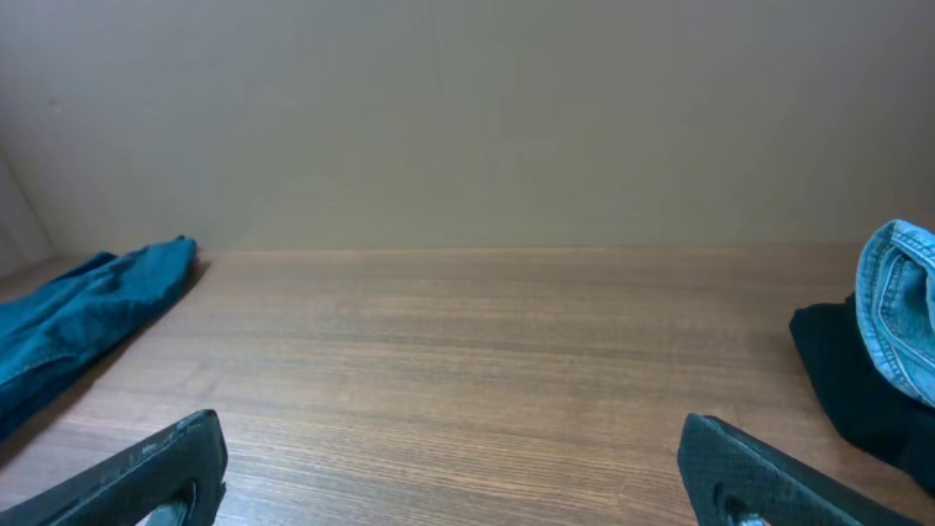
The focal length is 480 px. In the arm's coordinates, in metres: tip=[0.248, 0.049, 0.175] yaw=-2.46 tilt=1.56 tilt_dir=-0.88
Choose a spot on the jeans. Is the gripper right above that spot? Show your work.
Jeans: at (897, 256)
Going straight down, the gripper lands: below the picture
Error right in the picture ≈ 0.251 m
Error up in the picture ≈ 0.188 m
Picture right, in the arm's axes = (cos(yaw), sin(yaw)) = (cos(-2.46), sin(-2.46)) = (-0.777, -0.630)
Picture up, in the arm's axes = (-sin(yaw), cos(yaw)) = (0.630, -0.777)
Move = error right × picture right + error up × picture up = 0.251 × (-0.777, -0.630) + 0.188 × (0.630, -0.777) = (-0.077, -0.304) m
Target = tip + move = (0.248, 0.049) + (-0.077, -0.304) = (0.171, -0.255) m
Length of the move = √((-0.077)² + (-0.304)²) = 0.314 m
Lined up (within 0.02 m)? 0.314 ≥ 0.02, so no
